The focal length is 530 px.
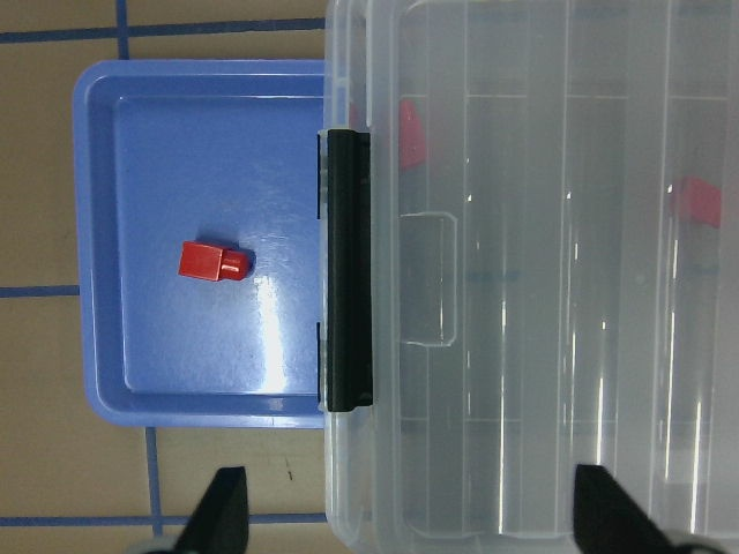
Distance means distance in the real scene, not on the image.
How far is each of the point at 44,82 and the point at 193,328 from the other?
10.64 inches

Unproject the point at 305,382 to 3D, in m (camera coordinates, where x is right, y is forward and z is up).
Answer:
(-0.067, 0.522, -0.104)

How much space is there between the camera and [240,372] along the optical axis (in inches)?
20.51

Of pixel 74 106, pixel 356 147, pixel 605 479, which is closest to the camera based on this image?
pixel 605 479

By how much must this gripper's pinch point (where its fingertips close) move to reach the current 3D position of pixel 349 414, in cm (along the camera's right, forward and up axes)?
(-2.8, 18.5, -3.1)

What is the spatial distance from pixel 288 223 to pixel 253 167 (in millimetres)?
61

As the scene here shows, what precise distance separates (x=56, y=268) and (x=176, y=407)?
7.06 inches

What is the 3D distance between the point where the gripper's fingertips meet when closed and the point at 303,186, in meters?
0.38

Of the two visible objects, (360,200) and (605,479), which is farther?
(360,200)

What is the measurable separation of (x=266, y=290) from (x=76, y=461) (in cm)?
26.0

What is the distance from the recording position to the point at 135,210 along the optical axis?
508 mm

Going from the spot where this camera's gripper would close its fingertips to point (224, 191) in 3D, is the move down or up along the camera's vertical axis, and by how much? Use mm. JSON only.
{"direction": "up", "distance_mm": 139}

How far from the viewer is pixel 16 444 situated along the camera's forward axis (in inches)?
21.01

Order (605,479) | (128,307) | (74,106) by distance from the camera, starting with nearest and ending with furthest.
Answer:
(605,479) < (74,106) < (128,307)

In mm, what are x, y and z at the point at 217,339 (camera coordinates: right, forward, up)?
(-152, 518, -62)

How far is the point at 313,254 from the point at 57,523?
0.38 meters

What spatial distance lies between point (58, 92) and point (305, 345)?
33.4cm

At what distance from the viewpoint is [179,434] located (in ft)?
1.73

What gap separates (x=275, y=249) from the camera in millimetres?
510

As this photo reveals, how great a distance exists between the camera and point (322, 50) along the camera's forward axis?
19.37 inches

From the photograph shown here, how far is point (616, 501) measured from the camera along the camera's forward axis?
0.12 m

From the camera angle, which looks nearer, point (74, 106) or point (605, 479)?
point (605, 479)

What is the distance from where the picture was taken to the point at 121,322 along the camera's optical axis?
516 millimetres

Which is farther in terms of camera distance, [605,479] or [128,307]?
[128,307]

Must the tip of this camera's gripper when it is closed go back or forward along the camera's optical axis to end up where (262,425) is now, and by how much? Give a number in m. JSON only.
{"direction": "forward", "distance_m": 0.342}

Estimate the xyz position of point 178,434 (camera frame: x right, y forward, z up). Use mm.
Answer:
(-194, 527, -156)

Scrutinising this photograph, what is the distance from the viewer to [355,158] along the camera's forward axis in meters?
0.33
